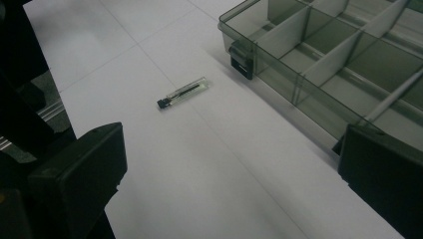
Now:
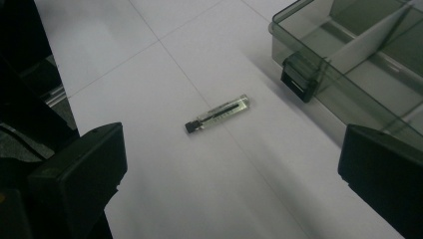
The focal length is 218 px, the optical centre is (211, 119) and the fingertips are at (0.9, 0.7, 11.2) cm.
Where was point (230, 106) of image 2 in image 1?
[192, 86]
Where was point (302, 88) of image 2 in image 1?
[245, 67]
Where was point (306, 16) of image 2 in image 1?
[249, 19]
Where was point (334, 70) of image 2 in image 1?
[261, 49]
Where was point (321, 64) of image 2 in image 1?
[252, 46]
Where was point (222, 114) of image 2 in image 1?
[187, 92]
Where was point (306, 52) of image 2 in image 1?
[243, 39]
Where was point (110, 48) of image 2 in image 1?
[96, 52]
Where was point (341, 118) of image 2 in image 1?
[275, 88]
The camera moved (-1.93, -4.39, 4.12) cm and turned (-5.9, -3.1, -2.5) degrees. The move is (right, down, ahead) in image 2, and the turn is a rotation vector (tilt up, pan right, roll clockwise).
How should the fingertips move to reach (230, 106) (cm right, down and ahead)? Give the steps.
Same point in image 1: (192, 86)
Lens distortion: small
With the camera's turn undone = (192, 86) rotated by (5.9, 3.1, 2.5) degrees = (206, 62)
Parallax in y = 62 - 106 = -44 px
Pixels from centre = 62 - 119 = -57 px
Depth = (focal length × move down - pixels from centre × move ahead) / parallax = (218 × (-4.39) - (-57) × 4.12) / (-44) = (-957.02 - (-234.84)) / (-44) = -722.18 / (-44) = 16.4 cm
Right of the camera = (x - centre x) × depth / focal length = (230 - 211) × 16.4 / 218 = 1.4 cm
Down from the camera = (y - centre y) × depth / focal length = (106 - 119) × 16.4 / 218 = -1.0 cm
Offset = (right, down, depth) - fingertips = (1.4, -1.0, 16.4) - (0.9, 0.7, 11.2) = (0.5, -1.7, 5.2) cm
Between the fingers? no
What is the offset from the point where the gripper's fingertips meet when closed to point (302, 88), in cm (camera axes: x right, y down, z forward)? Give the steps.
Same point in image 1: (245, 67)
Lens distortion: small
With the camera's turn undone = (245, 67) rotated by (5.9, 3.1, 2.5) degrees = (261, 44)
Parallax in y = 44 - 88 = -44 px
Pixels from centre = 44 - 119 = -75 px
Depth = (focal length × move down - pixels from centre × move ahead) / parallax = (218 × (-4.39) - (-75) × 4.12) / (-44) = (-957.02 - (-309)) / (-44) = -648.02 / (-44) = 14.7 cm
Right of the camera = (x - centre x) × depth / focal length = (302 - 211) × 14.7 / 218 = 6.1 cm
Down from the camera = (y - centre y) × depth / focal length = (88 - 119) × 14.7 / 218 = -2.1 cm
Offset = (right, down, depth) - fingertips = (6.1, -2.1, 14.7) - (0.9, 0.7, 11.2) = (5.2, -2.8, 3.5) cm
Between the fingers? no
